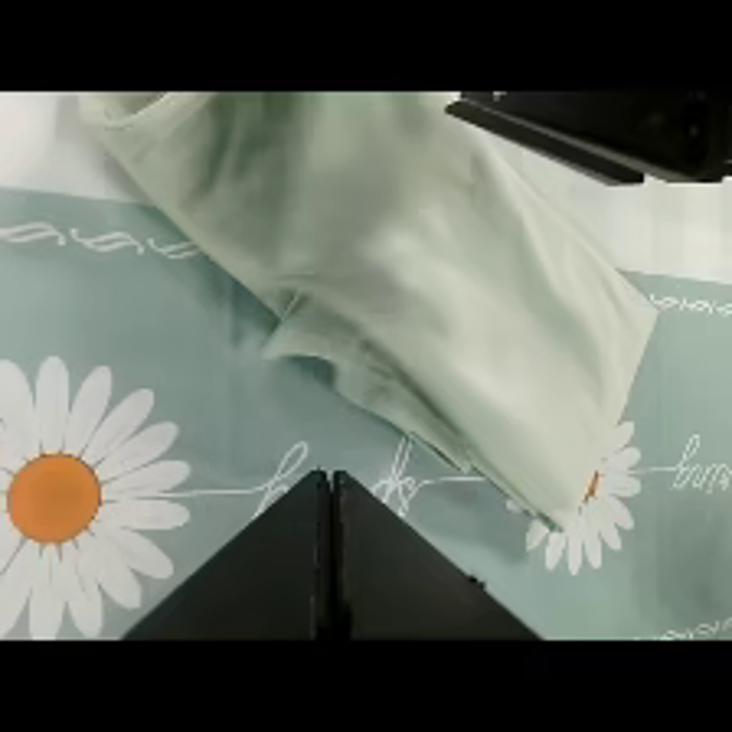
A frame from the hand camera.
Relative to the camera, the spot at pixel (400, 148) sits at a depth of 43.1 centimetres.
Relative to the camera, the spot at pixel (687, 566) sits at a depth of 53.8 centimetres.
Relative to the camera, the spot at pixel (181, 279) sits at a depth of 36.6 centimetres.
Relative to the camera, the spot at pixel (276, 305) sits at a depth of 38.9 centimetres.
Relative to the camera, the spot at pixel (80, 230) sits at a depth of 34.3 centimetres.
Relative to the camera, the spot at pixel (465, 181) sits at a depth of 45.2 centimetres.
